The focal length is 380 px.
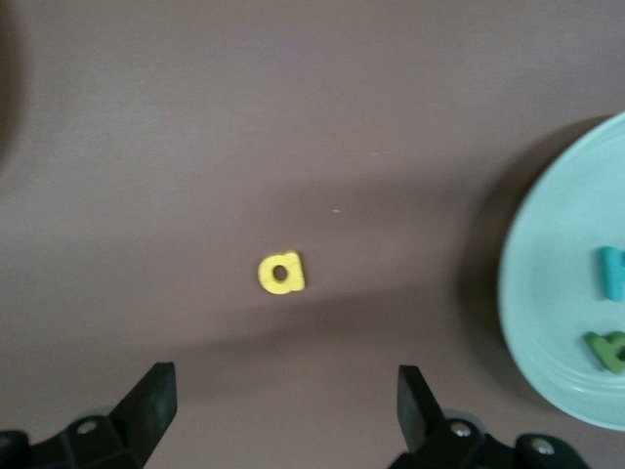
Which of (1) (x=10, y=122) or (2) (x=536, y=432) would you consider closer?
(1) (x=10, y=122)

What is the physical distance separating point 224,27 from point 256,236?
118 mm

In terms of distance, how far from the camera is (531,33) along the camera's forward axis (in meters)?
0.208

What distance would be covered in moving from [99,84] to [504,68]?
0.229 metres

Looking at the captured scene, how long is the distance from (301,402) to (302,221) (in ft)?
0.401

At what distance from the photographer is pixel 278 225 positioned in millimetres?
228

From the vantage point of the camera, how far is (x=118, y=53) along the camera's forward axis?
0.208 m

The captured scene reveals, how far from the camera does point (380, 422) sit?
25.6cm

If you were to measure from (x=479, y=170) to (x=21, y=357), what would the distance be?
0.312m

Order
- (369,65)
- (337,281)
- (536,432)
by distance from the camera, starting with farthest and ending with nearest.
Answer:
(536,432)
(337,281)
(369,65)

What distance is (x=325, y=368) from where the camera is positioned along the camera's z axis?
0.811 ft

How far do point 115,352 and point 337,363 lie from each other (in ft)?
0.474

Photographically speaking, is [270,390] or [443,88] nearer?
[443,88]

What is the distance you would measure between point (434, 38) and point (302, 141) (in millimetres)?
92

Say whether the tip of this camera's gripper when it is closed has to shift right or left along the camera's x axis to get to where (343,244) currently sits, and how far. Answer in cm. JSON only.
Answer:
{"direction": "right", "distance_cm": 2.8}

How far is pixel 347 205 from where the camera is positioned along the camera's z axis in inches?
8.89

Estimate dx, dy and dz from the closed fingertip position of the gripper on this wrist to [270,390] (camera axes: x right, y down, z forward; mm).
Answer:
(-19, 43, 86)

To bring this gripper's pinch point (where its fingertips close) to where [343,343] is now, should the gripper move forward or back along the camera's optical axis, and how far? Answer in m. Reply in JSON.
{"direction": "forward", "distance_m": 0.080}

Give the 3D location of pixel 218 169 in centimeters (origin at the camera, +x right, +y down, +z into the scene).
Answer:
(-5.7, -3.9, 22.1)

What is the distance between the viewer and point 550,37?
0.208 m

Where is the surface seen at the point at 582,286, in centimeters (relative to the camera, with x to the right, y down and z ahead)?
(16.6, 3.1, 23.2)

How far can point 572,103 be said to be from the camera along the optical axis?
8.46 inches

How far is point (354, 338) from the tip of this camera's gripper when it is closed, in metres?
0.087

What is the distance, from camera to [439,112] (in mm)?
216

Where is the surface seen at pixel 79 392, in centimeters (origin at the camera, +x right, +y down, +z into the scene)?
(-15.7, 10.4, 24.9)

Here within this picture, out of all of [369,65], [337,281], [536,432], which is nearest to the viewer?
[369,65]

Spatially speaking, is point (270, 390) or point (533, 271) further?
point (270, 390)
